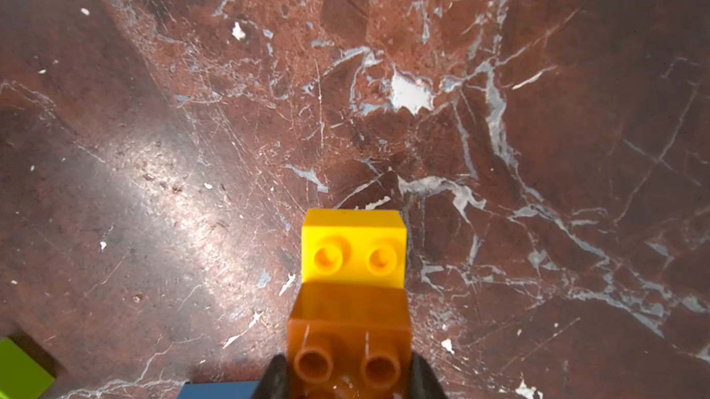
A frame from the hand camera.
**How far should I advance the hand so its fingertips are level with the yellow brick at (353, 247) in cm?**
2.2cm.

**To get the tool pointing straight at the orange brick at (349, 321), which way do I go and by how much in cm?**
0.0cm to the right, 1.7cm up.

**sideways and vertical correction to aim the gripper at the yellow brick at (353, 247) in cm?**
0.1cm to the right, 2.2cm up.

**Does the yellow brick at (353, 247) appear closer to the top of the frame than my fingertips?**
Yes.

